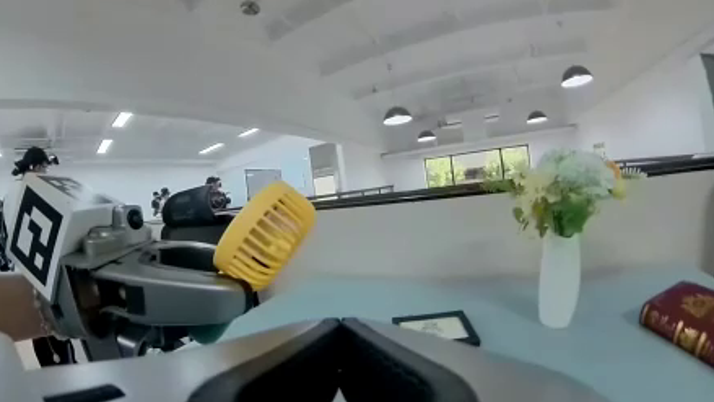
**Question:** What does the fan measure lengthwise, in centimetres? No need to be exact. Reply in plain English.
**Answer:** The length of the fan is about 7 centimeters.

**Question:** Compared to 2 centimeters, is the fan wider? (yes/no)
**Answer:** Yes.

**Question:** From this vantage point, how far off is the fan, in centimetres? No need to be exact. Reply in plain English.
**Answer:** The depth of the fan is 14 centimeters.

